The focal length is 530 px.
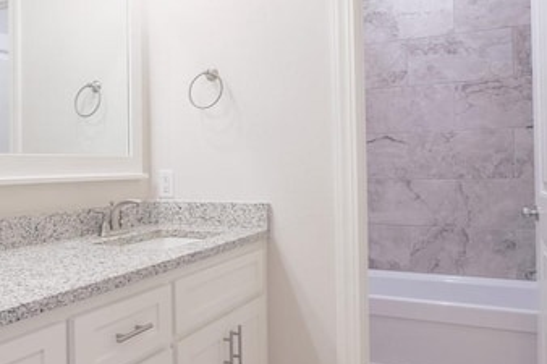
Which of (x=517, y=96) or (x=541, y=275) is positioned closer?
(x=541, y=275)

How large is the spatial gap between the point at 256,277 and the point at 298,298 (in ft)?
0.59

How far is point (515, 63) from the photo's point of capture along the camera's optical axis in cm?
322

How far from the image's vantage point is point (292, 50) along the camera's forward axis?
76.6 inches

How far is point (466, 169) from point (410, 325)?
111cm

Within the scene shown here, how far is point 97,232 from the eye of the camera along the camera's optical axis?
1879 mm

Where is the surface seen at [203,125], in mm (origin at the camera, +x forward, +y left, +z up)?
(2094, 285, 226)

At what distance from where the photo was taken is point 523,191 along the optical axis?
10.6ft

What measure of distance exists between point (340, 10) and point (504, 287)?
6.90ft

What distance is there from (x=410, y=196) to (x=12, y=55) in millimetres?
2572

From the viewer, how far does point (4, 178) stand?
5.02 ft

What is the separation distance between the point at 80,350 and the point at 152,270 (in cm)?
28

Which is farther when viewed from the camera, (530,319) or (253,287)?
(530,319)

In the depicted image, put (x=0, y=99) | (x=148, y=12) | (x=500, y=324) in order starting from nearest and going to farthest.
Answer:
(x=0, y=99), (x=148, y=12), (x=500, y=324)

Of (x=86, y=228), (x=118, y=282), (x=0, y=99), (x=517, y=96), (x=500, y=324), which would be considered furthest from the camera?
(x=517, y=96)

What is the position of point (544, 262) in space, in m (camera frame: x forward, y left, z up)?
(2.19, -1.04, -0.31)

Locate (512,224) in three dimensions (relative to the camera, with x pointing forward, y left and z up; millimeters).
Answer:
(3271, -1378, -244)

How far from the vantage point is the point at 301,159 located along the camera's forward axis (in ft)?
6.38

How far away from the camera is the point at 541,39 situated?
2.19m

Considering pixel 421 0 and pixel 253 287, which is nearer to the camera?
pixel 253 287

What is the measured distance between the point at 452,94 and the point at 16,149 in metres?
2.62

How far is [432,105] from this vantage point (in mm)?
3410

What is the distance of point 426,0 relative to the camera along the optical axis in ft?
11.1
